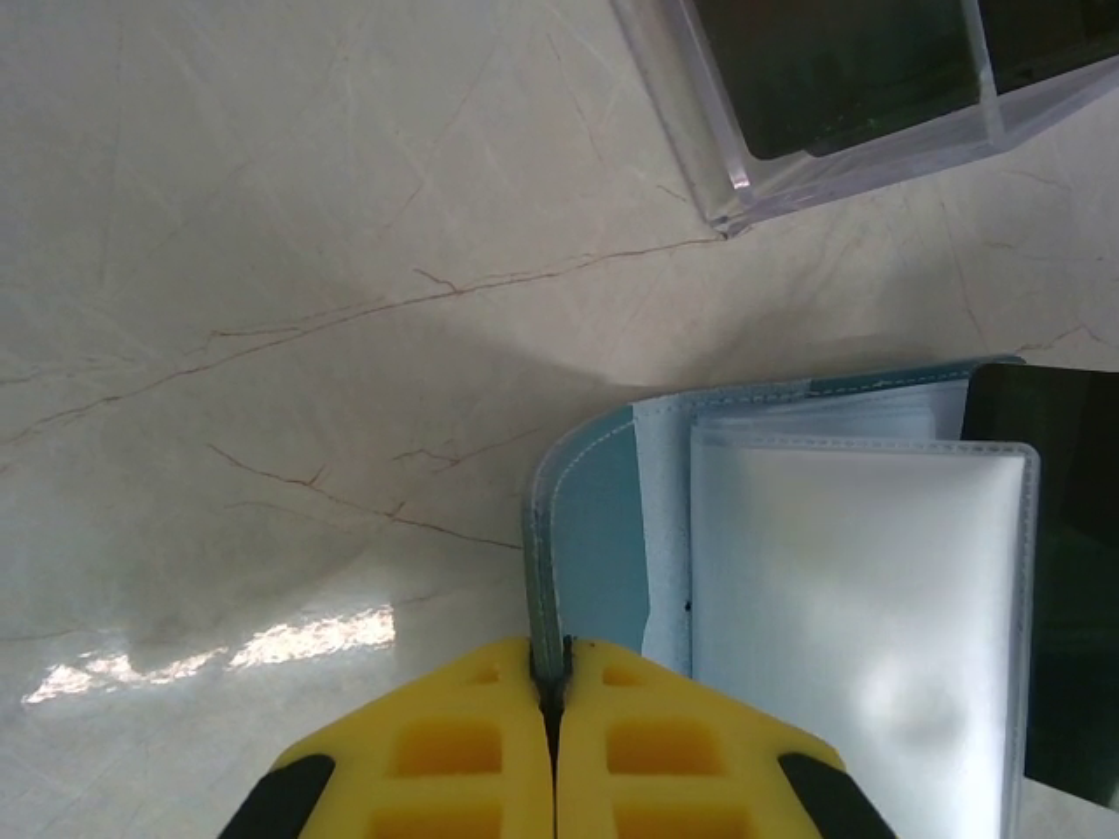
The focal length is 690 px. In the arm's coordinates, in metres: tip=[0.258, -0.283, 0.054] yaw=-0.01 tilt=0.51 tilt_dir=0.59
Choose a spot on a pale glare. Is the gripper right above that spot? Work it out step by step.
Pale glare: at (327, 637)
Spot straight below the gripper: (468, 582)
Offset right in the picture ≈ -0.025 m
Offset up in the picture ≈ -0.006 m
Picture right, in the arm's axes = (cos(yaw), sin(yaw)) = (cos(-0.01), sin(-0.01)) = (1.000, -0.010)
Picture up, in the arm's axes = (-sin(yaw), cos(yaw)) = (0.010, 1.000)
Move = offset right × picture right + offset up × picture up = -0.025 × (1.000, -0.010) + (-0.006) × (0.010, 1.000) = (-0.025, -0.006) m
Goal = tip + move = (0.258, -0.283) + (-0.025, -0.006) = (0.233, -0.289) m
Length of the move = √((-0.025)² + (-0.006)²) = 0.026 m
Lined up (within 0.02 m)? 0.026 ≥ 0.02, so no
